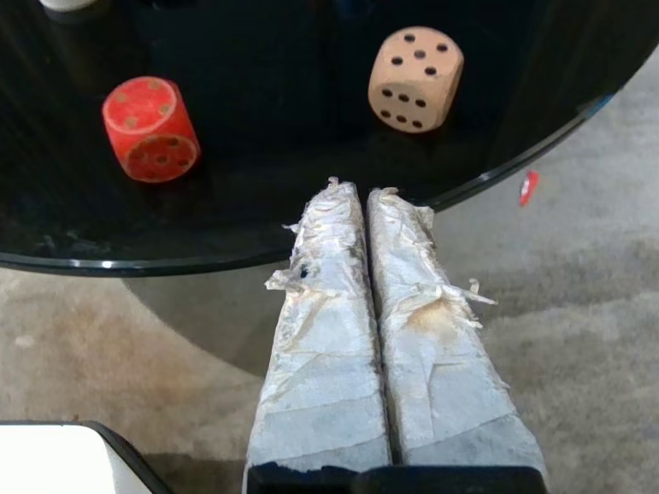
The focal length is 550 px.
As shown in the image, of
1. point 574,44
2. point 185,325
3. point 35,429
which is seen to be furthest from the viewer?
point 185,325

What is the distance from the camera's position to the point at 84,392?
731mm

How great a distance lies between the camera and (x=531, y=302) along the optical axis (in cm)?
76.6

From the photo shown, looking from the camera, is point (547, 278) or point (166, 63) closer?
point (166, 63)

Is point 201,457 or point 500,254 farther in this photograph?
point 500,254

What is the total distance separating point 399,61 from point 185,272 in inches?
7.45

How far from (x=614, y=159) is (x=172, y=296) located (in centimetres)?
71.1

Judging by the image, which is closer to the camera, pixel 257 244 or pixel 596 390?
pixel 257 244

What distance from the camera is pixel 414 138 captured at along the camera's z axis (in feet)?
1.239

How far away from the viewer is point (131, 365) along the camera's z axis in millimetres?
747

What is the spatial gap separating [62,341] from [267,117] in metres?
0.551

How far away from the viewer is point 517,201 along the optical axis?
839 millimetres

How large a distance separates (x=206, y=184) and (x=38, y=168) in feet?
0.393

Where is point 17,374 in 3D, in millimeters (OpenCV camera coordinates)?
(-433, 177, 748)

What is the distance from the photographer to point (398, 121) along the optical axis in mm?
371

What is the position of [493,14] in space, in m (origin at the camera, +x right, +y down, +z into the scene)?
(0.128, -0.183, 0.430)

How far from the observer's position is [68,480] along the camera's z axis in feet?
1.538

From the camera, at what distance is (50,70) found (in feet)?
1.367

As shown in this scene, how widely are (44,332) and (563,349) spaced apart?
0.718 metres

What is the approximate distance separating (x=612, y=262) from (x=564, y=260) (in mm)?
66

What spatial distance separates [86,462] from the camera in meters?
0.474

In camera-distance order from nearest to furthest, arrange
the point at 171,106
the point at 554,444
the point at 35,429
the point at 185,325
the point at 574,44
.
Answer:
the point at 171,106 → the point at 574,44 → the point at 35,429 → the point at 554,444 → the point at 185,325

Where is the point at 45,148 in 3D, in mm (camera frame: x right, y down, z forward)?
(-201, -70, 381)
